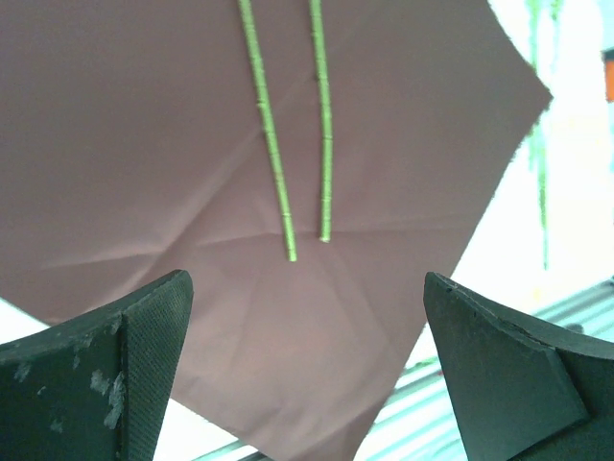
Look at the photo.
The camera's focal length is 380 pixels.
Prompt: Could you estimate how far pixel (x=106, y=182) is from the camera in cm?
Response: Close to 25.2 cm.

Prompt: Could you estimate how far the burgundy sheet at (x=125, y=144) is from the camera in cm?
Response: Close to 25.8 cm.

Prompt: Could you estimate how far pixel (x=606, y=208) is from the camera in cm?
Response: Close to 62.3 cm.

Prompt: Could you estimate how far pixel (x=376, y=366) is from the camera in cm?
Response: Close to 36.9 cm.

Prompt: Could you estimate how far pixel (x=271, y=437) is from the camera in cm?
Response: Close to 31.2 cm.

Prompt: Could you estimate how far pixel (x=308, y=71) is from the camera in cm?
Response: Close to 33.2 cm.

Prompt: Which one is less deep in the scene, pixel (x=494, y=289) or pixel (x=268, y=31)?
Response: Pixel (x=268, y=31) is the nearer one.

